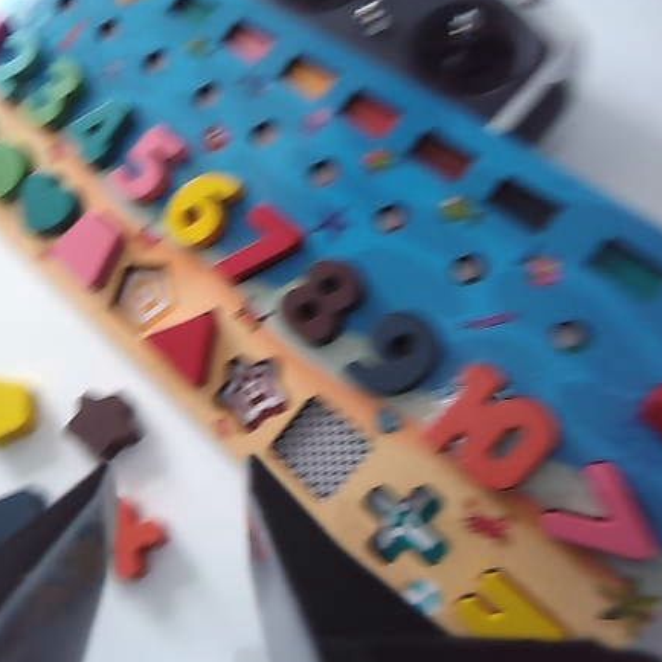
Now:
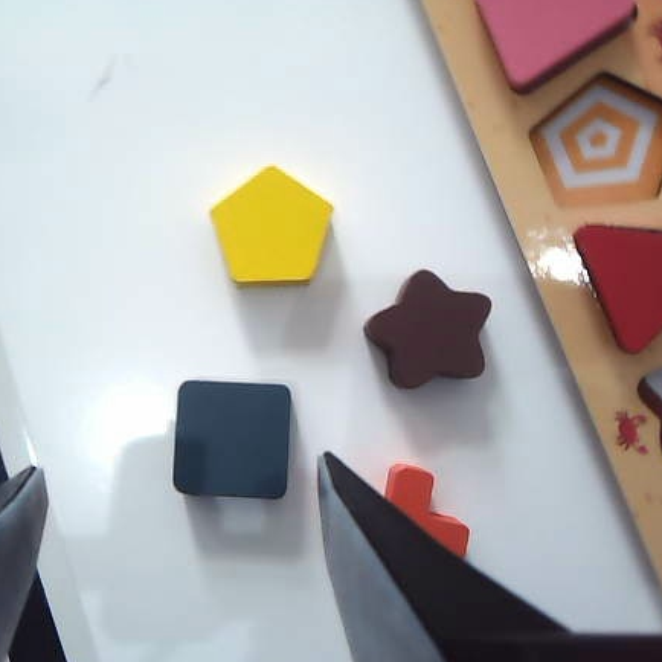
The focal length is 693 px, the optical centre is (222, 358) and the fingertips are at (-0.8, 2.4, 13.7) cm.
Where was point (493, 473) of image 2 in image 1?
[175, 487]
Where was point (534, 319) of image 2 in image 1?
[156, 394]
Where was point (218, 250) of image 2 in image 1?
out of view
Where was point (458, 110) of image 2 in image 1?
[75, 311]
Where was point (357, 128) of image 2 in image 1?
[32, 340]
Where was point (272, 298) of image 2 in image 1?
[19, 443]
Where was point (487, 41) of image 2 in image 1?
[75, 273]
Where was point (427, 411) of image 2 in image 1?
[128, 468]
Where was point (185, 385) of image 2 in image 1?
out of view
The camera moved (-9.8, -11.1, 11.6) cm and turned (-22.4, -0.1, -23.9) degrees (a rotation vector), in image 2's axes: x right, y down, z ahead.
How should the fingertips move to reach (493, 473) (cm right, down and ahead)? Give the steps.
In image 1: (175, 487)
Lens distortion: small
Without the rotation = (175, 487) rotated by (22.4, 0.1, 23.9) degrees = (184, 190)
Disparity in x = 184 - 493 = -309 px
Pixels from centre = 184 - 222 = -38 px
Depth = (focal length * move right - pixels from centre * move ahead) / disparity = (693 * (-9.8) - (-38) * 11.6) / (-309) = (-6791.4 - (-440.8)) / (-309) = -6350.6 / (-309) = 20.6 cm
Right of the camera = (x - centre x) * depth / focal length = (493 - 222) * 20.6 / 693 = 8.1 cm
Down from the camera = (y - centre y) * depth / focal length = (473 - 358) * 20.6 / 693 = 3.4 cm
Offset = (right, down, depth) - fingertips = (8.1, 3.4, 20.6) - (-0.8, 2.4, 13.7) = (8.9, 1.0, 6.9) cm
If I closed now, would that point be between the fingertips? no
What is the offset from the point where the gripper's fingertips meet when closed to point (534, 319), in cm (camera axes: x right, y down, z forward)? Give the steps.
In image 1: (156, 394)
Lens distortion: small
Without the rotation = (156, 394) rotated by (22.4, 0.1, 23.9) degrees = (202, 89)
Disparity in x = 202 - 534 = -332 px
Pixels from centre = 202 - 222 = -20 px
Depth = (focal length * move right - pixels from centre * move ahead) / disparity = (693 * (-9.8) - (-20) * 11.6) / (-332) = (-6791.4 - (-232)) / (-332) = -6559.4 / (-332) = 19.8 cm
Right of the camera = (x - centre x) * depth / focal length = (534 - 222) * 19.8 / 693 = 8.9 cm
Down from the camera = (y - centre y) * depth / focal length = (319 - 358) * 19.8 / 693 = -1.1 cm
Offset = (right, down, depth) - fingertips = (8.9, -1.1, 19.8) - (-0.8, 2.4, 13.7) = (9.7, -3.5, 6.1) cm
If I closed now, would that point be between the fingertips? no
